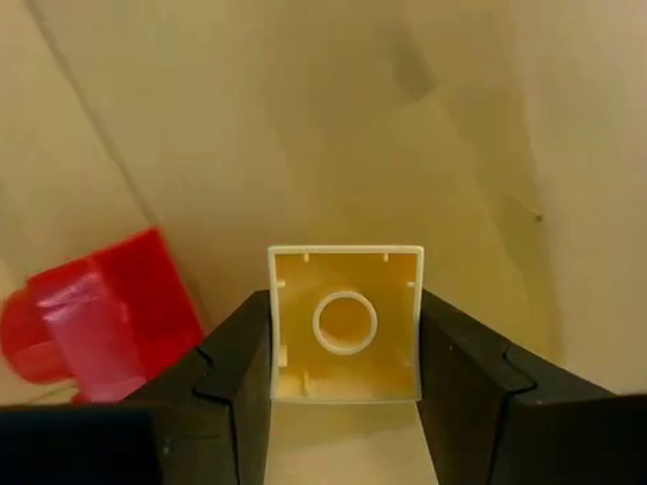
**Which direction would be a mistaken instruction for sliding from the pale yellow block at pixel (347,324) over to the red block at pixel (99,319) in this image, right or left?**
right

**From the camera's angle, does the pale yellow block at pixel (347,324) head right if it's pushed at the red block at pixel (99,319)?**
no

